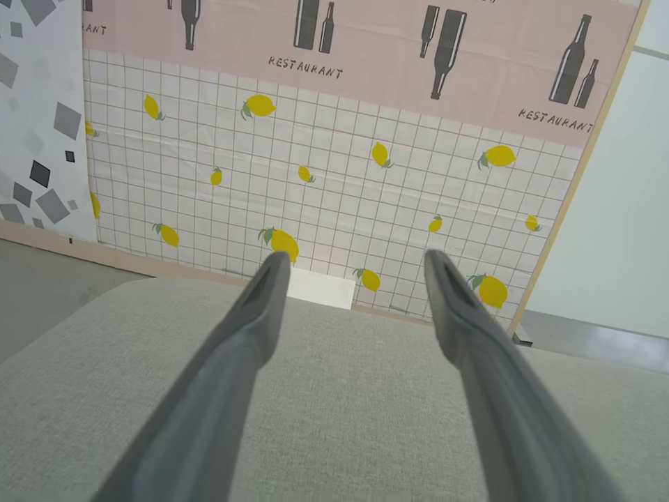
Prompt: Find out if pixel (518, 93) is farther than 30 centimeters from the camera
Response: yes

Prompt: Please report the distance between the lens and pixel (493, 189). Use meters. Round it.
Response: Around 0.79 meters.

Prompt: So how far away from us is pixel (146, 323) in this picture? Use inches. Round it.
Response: It's 14 inches away.

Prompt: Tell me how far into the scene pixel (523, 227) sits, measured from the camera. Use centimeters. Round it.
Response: Around 82 centimeters.

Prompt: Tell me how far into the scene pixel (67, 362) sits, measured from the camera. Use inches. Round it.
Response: 12 inches or so.

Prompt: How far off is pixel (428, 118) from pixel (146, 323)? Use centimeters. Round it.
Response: I get 68 centimeters.

